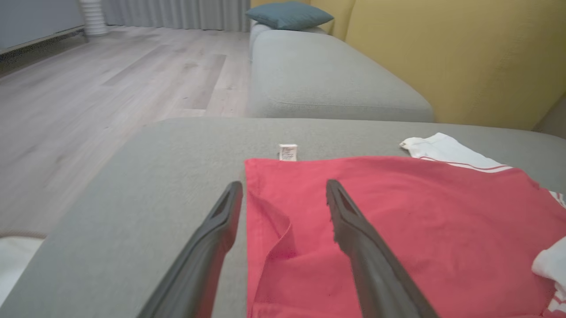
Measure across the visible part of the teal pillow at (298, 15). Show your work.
Physical size ≈ 62.4 cm
Edge pixels: (247, 15), (332, 15)
Apparent size = 332 - 247 = 85 px
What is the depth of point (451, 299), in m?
0.181
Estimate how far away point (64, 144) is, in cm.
87.7
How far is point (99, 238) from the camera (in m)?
0.216
